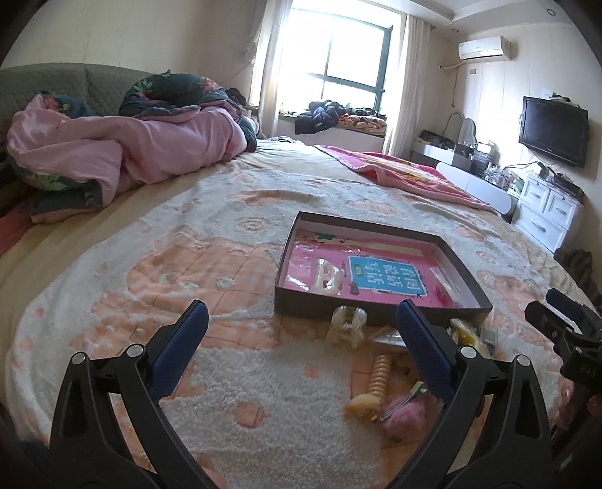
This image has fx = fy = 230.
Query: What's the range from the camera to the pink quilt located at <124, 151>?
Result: Approximately 47.2 cm.
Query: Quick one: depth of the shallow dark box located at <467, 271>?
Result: Approximately 31.6 cm.
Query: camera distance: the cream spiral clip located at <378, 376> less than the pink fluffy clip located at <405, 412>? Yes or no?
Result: No.
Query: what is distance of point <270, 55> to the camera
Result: Approximately 199.4 cm.
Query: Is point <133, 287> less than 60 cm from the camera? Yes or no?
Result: Yes.
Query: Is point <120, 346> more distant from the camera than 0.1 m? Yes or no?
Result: Yes.
